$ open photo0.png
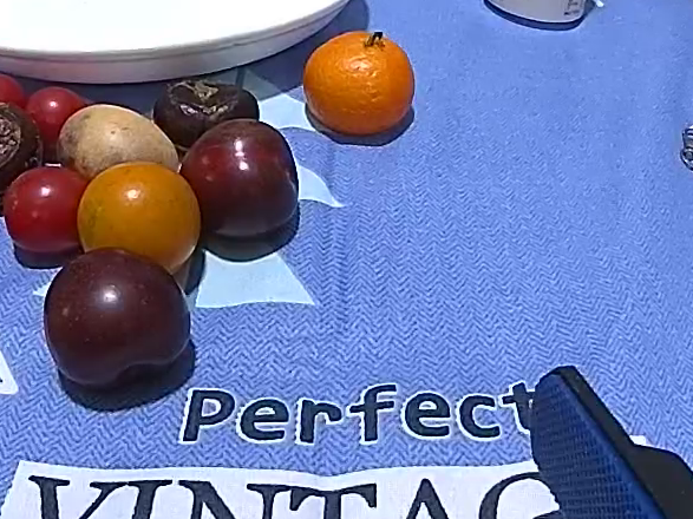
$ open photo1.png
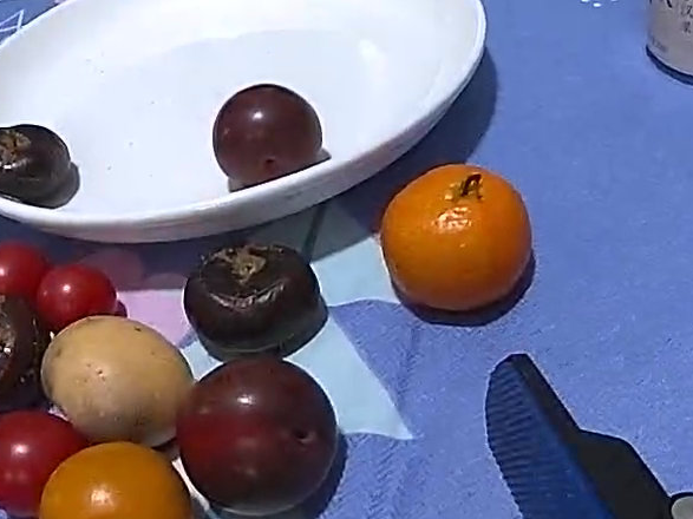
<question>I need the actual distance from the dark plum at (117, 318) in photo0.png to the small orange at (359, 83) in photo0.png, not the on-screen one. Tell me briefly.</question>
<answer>About 14.9 cm, straight-line.</answer>
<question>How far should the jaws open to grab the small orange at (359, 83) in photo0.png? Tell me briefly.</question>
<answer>The small orange at (359, 83) in photo0.png: about 4.6 cm.</answer>
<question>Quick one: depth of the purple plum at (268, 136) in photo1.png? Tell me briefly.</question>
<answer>Depth: 25.4 cm.</answer>
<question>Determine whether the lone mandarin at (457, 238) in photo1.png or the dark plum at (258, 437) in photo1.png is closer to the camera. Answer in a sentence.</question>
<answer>The dark plum is nearer.</answer>
